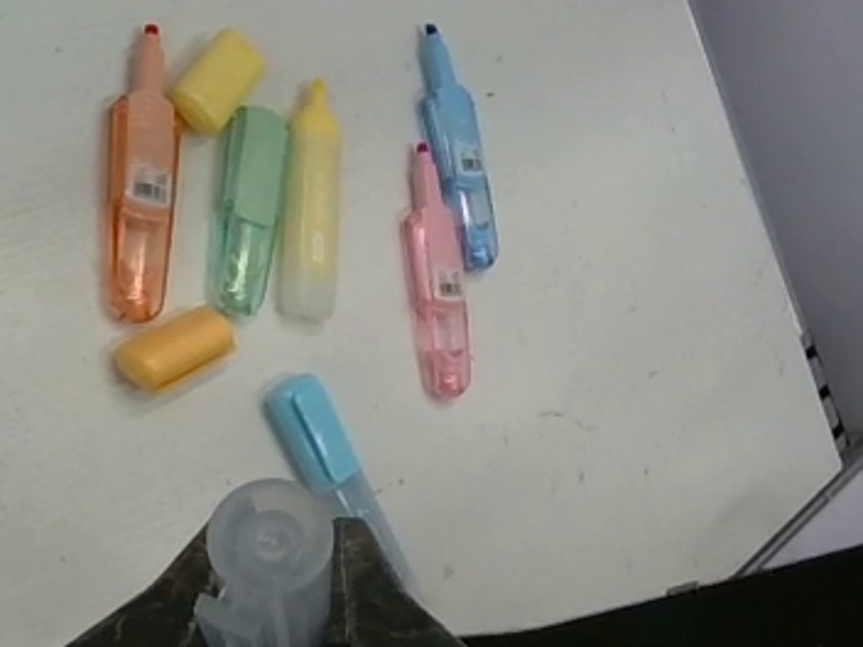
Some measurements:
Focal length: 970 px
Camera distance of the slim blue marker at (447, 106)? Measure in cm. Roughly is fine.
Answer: approximately 44 centimeters
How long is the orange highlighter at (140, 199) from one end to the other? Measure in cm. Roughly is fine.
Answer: approximately 12 centimeters
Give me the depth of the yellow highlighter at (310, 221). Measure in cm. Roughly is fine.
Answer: approximately 40 centimeters
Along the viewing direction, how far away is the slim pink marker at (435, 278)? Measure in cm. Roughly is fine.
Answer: approximately 43 centimeters
